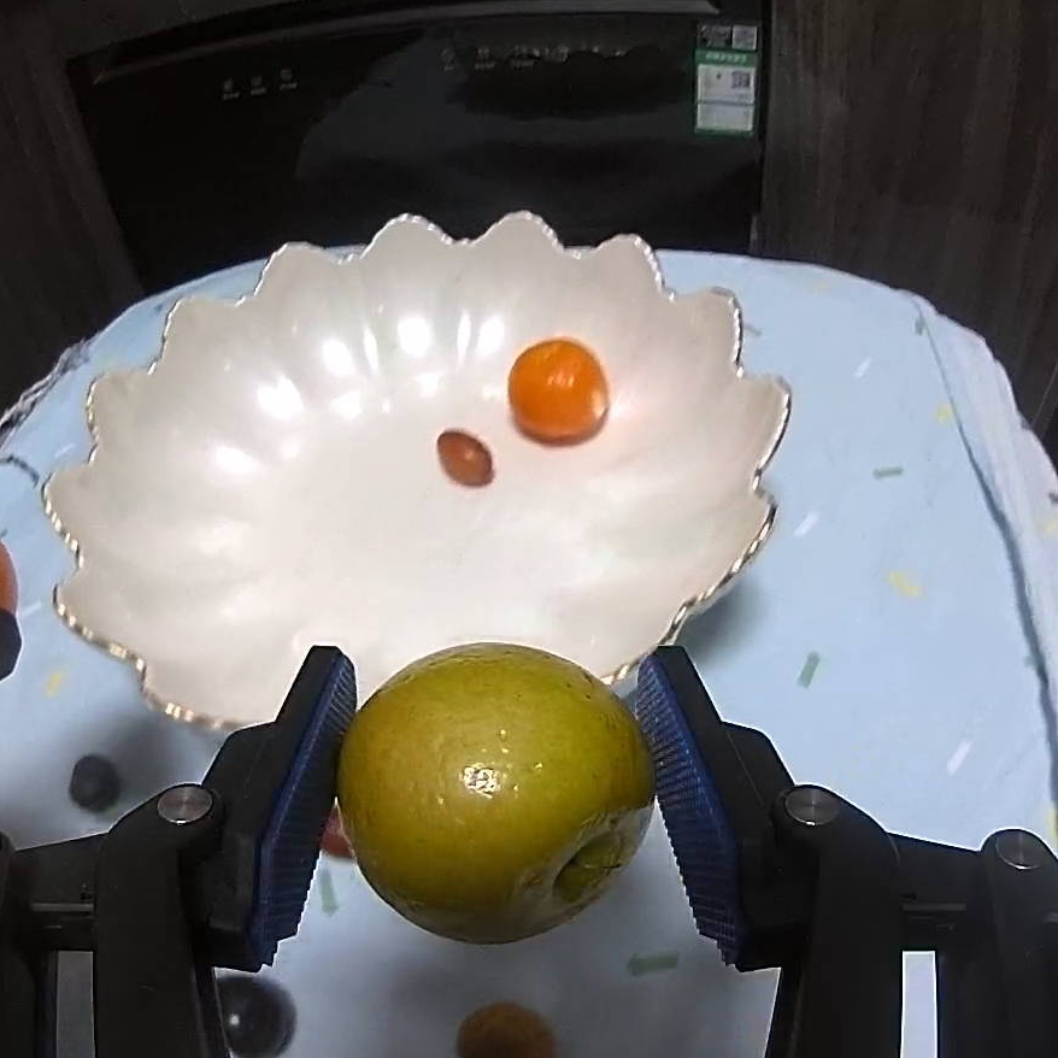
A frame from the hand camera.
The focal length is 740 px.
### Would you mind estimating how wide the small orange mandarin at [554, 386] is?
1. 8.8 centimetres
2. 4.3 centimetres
2.

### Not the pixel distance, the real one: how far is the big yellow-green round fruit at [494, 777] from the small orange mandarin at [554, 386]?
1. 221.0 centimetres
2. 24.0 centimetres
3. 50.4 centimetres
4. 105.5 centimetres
2.

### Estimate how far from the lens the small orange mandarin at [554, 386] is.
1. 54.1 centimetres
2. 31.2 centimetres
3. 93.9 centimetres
2.

